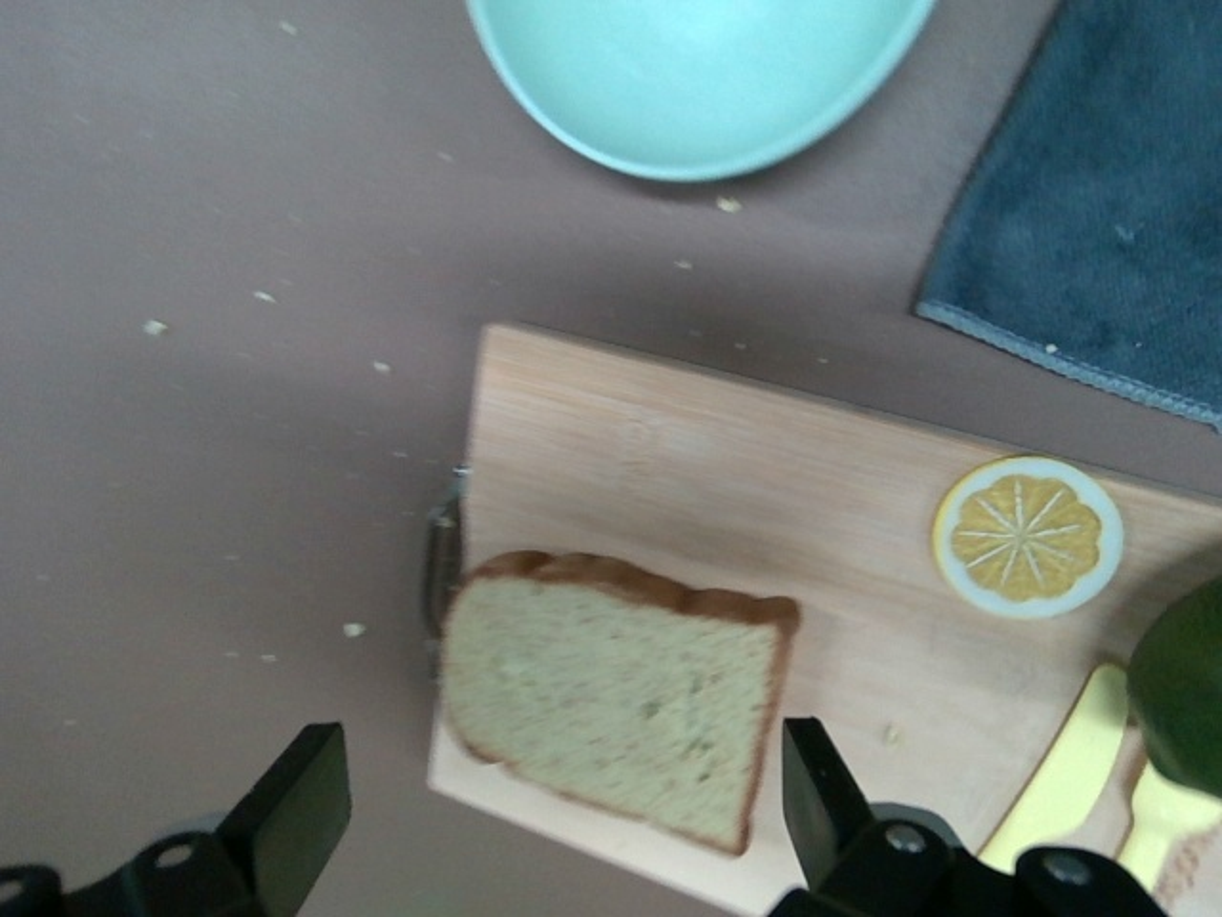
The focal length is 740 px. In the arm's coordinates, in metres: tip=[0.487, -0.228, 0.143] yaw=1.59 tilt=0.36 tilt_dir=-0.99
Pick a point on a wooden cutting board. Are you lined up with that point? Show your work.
Wooden cutting board: at (701, 476)
Where the gripper would land: (686, 519)
Gap right in the image ≈ 0.005 m
Gap up in the image ≈ 0.018 m
Image right, in the arm's axes = (cos(yaw), sin(yaw)) = (cos(1.59), sin(1.59)) = (-0.019, 1.000)
Image up, in the arm's axes = (-sin(yaw), cos(yaw)) = (-1.000, -0.019)
Move = gap right × image right + gap up × image up = 0.005 × (-0.019, 1.000) + 0.018 × (-1.000, -0.019) = (-0.018, 0.005) m
Goal = tip + move = (0.487, -0.228) + (-0.018, 0.005) = (0.469, -0.223) m
Distance to move = √((-0.018)² + 0.005²) = 0.019 m
Lined up (within 0.02 m)? 0.019 < 0.02, so yes
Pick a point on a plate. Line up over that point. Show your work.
Plate: at (673, 90)
Where the gripper would land: (686, 519)
Gap right in the image ≈ -0.005 m
Gap up in the image ≈ 0.149 m
Image right, in the arm's axes = (cos(yaw), sin(yaw)) = (cos(1.59), sin(1.59)) = (-0.019, 1.000)
Image up, in the arm's axes = (-sin(yaw), cos(yaw)) = (-1.000, -0.019)
Move = gap right × image right + gap up × image up = -0.005 × (-0.019, 1.000) + 0.149 × (-1.000, -0.019) = (-0.149, -0.008) m
Goal = tip + move = (0.487, -0.228) + (-0.149, -0.008) = (0.338, -0.236) m
Distance to move = √((-0.149)² + (-0.008)²) = 0.149 m
Lined up before the move (within 0.02 m)? 0.149 ≥ 0.02, so no
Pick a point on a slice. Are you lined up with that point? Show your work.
Slice: at (621, 686)
Where the gripper would land: (686, 519)
Gap right in the image ≈ -0.021 m
Gap up in the image ≈ -0.067 m
Image right, in the arm's axes = (cos(yaw), sin(yaw)) = (cos(1.59), sin(1.59)) = (-0.019, 1.000)
Image up, in the arm's axes = (-sin(yaw), cos(yaw)) = (-1.000, -0.019)
Move = gap right × image right + gap up × image up = -0.021 × (-0.019, 1.000) + (-0.067) × (-1.000, -0.019) = (0.067, -0.020) m
Goal = tip + move = (0.487, -0.228) + (0.067, -0.020) = (0.554, -0.248) m
Distance to move = √(0.067² + (-0.020)²) = 0.070 m
Lined up (within 0.02 m)? 0.070 ≥ 0.02, so no
